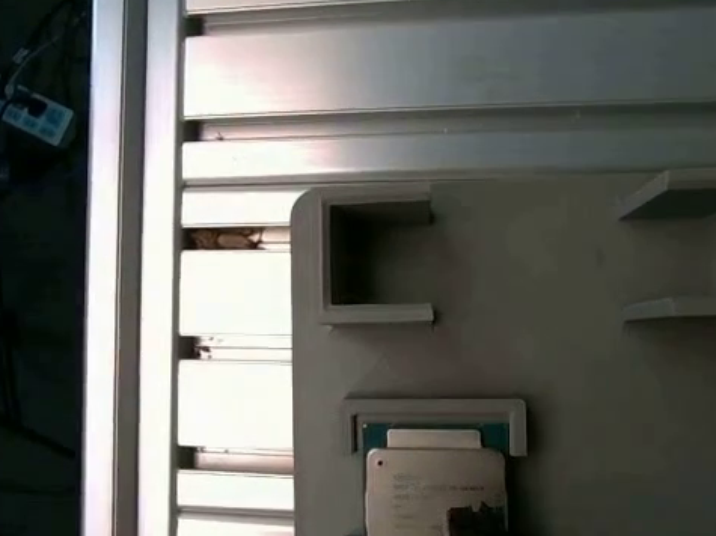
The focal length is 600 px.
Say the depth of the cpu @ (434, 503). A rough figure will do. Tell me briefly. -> Somewhere near 170 mm.
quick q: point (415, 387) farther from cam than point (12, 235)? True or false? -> false
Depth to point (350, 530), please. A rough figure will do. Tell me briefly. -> It's roughly 183 mm from the lens.
